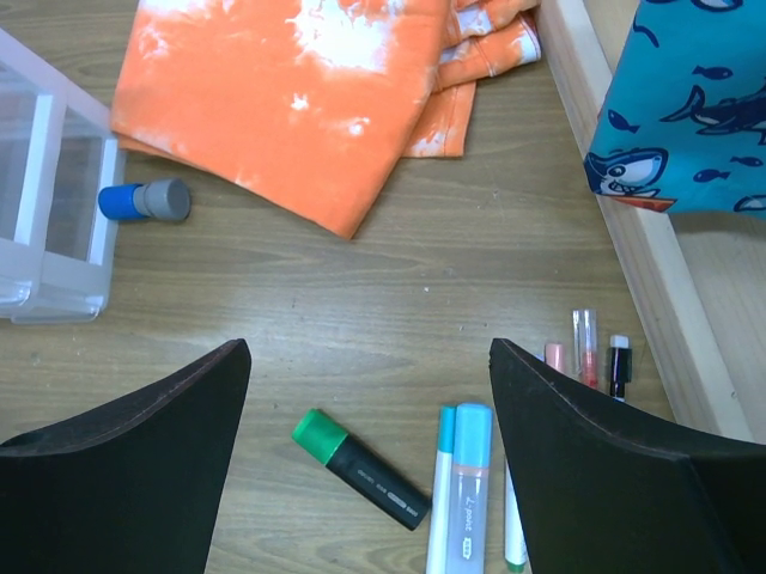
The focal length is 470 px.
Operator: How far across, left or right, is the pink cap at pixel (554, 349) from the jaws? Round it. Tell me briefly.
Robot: 0.12 metres to the right or so.
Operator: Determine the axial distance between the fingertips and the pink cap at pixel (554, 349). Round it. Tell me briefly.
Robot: Something like 0.09 metres.
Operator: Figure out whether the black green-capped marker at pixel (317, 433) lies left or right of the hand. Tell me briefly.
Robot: Going by the photo, left.
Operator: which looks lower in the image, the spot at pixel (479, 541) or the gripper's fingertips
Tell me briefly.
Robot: In the image, the spot at pixel (479, 541) appears lower than the gripper's fingertips.
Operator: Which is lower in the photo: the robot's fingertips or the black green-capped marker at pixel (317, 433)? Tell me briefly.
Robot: The black green-capped marker at pixel (317, 433) is lower in the photo.
